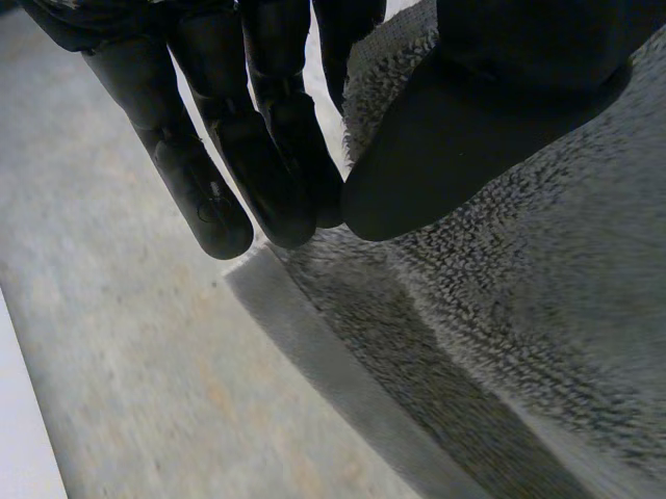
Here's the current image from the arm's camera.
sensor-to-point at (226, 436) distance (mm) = 538
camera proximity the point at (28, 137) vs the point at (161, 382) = point at (161, 382)
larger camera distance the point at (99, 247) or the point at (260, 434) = point at (99, 247)
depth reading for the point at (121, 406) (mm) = 573
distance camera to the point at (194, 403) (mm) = 562
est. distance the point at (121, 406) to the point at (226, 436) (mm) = 164
